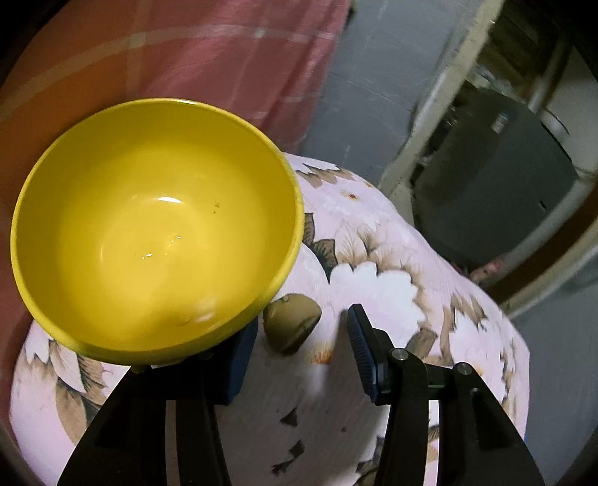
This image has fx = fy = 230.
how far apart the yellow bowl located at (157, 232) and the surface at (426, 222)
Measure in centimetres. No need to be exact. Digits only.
111
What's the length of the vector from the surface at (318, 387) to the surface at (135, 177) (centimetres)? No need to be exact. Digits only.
17
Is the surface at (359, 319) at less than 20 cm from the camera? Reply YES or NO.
YES
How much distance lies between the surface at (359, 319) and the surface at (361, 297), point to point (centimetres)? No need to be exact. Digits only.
3
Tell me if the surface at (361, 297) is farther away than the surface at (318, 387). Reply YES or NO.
YES
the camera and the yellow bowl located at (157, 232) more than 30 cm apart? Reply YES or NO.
NO
